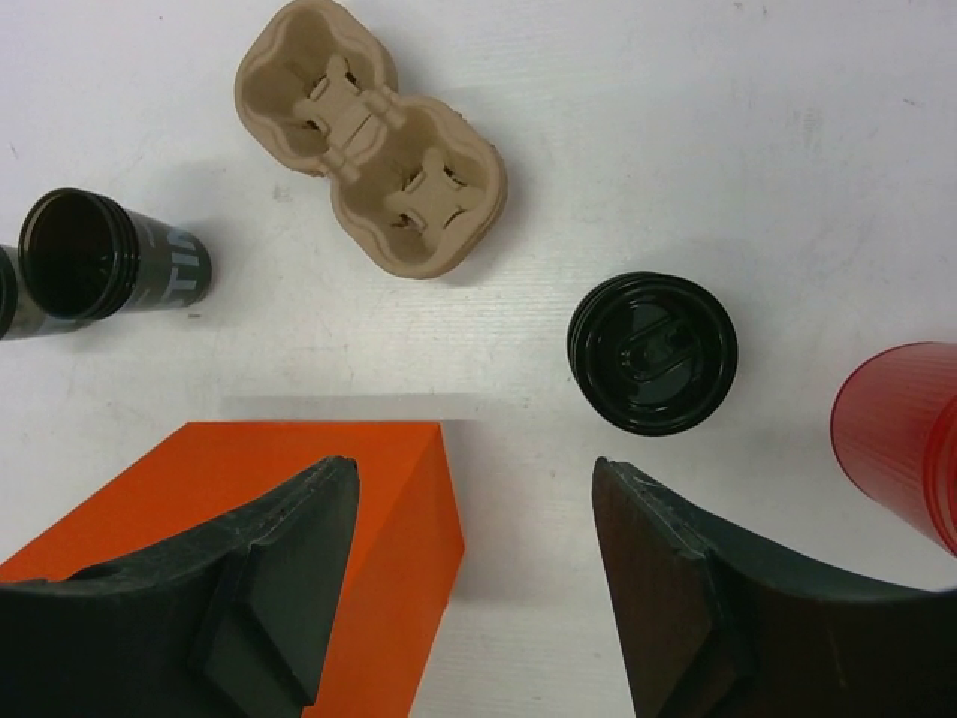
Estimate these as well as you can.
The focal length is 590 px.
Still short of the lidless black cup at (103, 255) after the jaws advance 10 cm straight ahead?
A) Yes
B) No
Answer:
A) Yes
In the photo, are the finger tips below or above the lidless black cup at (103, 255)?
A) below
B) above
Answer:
A) below
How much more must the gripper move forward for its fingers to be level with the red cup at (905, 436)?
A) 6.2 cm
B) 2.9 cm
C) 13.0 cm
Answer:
A) 6.2 cm
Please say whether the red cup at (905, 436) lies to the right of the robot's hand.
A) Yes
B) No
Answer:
A) Yes
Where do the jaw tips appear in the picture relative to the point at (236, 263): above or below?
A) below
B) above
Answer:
A) below
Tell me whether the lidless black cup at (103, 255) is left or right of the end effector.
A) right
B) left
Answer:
B) left
